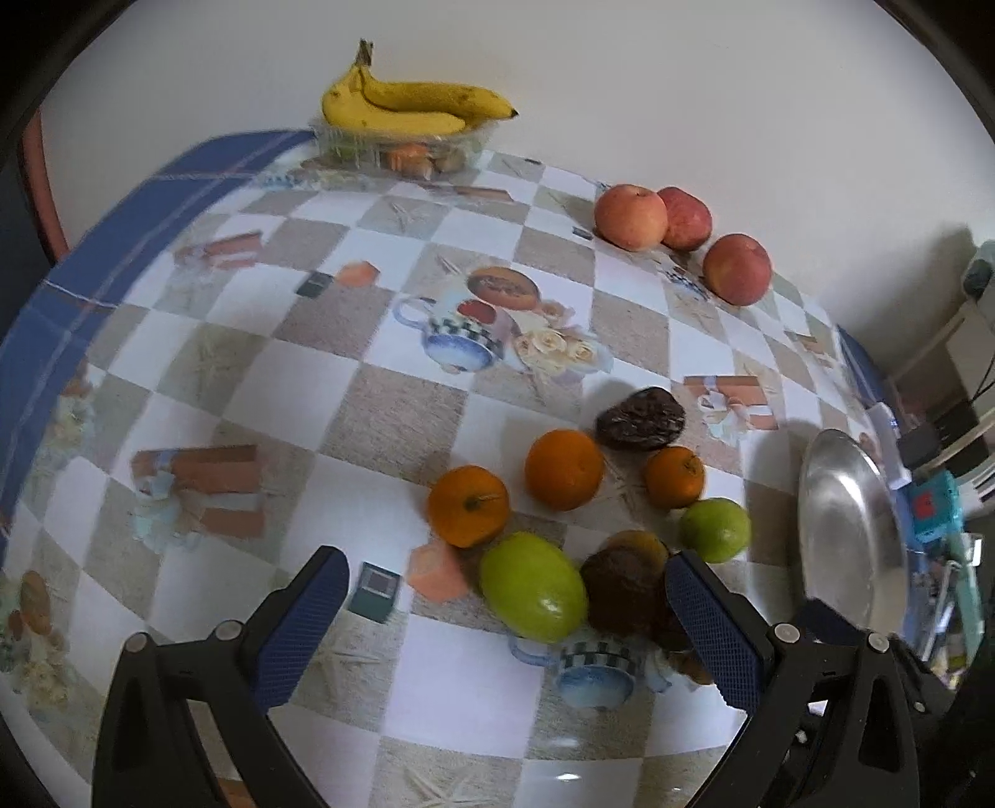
how wide is the dark brown wrinkled fruit at <647, 422>, more than 75 millimetres?
no

the green fruit at <530, 585> vs the steel bowl, which is further away
Use a full sentence.
Checking the green fruit at <530, 585> against the steel bowl, the farther from the camera turns out to be the steel bowl.

Need depth of the dark brown wrinkled fruit at <647, 422> from the camera. A rough figure will do. Use a full sentence.
The range from the camera to the dark brown wrinkled fruit at <647, 422> is 205 millimetres.

